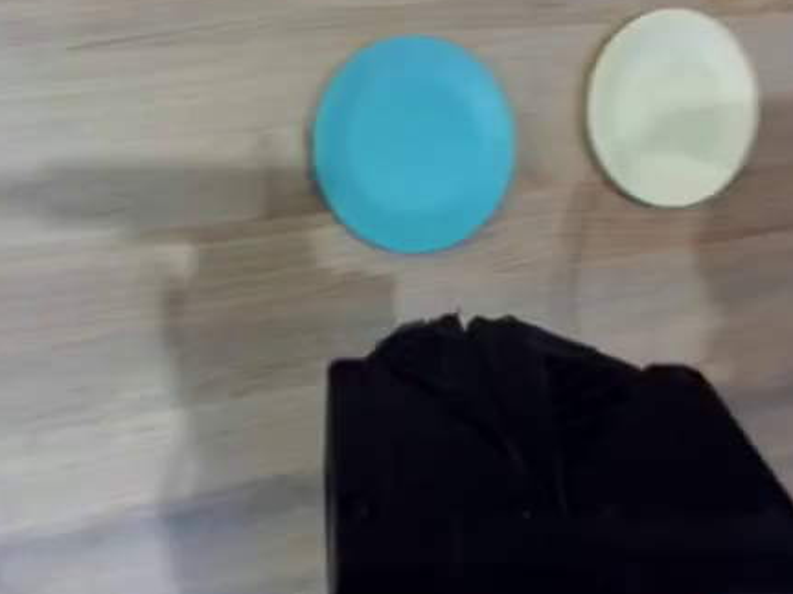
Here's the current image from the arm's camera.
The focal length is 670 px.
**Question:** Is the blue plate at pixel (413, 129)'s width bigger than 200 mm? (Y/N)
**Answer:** N

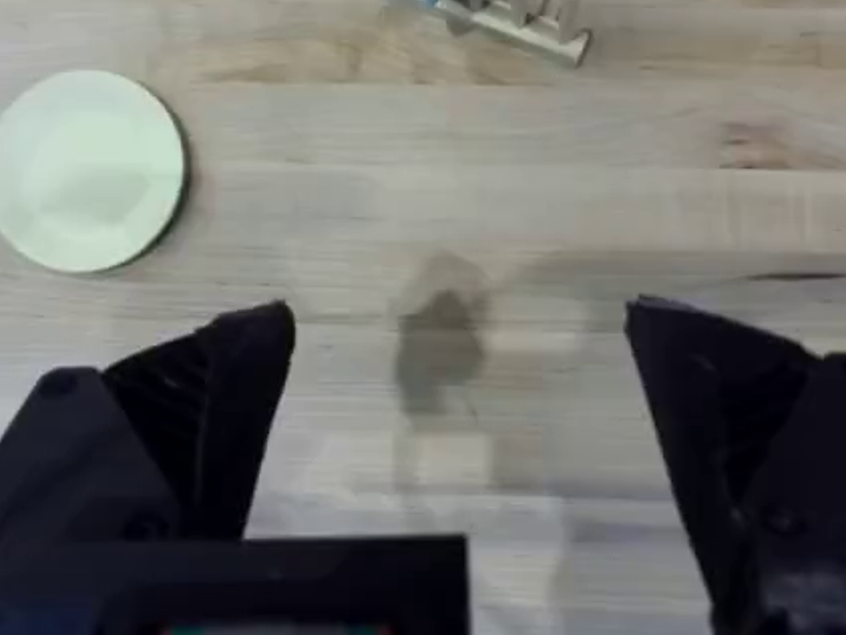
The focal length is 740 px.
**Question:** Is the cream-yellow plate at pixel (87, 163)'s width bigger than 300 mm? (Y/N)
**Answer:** N

